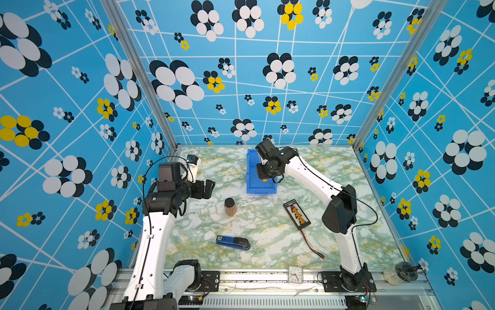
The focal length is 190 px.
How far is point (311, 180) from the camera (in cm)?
57.2
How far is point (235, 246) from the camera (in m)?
0.827
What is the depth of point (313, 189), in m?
0.577
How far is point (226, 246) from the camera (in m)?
0.839
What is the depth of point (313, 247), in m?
0.835
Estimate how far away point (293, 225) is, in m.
0.898
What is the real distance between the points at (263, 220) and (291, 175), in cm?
37.5
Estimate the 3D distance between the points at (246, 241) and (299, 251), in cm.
23.9
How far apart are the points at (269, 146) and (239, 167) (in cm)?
44.8
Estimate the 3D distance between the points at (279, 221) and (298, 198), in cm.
16.6
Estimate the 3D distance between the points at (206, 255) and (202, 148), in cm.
64.1
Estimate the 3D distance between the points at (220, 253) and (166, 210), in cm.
45.4
